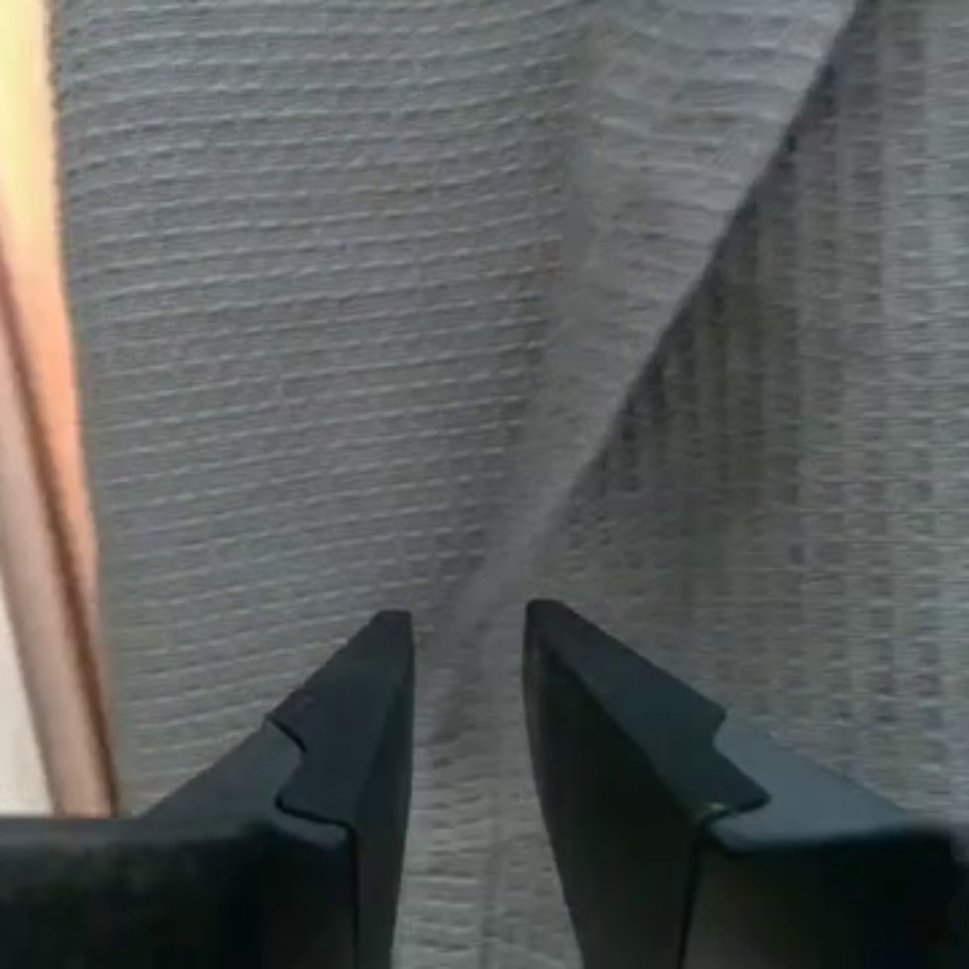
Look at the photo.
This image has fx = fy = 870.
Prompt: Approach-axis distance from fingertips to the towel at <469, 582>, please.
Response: 0.021 metres.

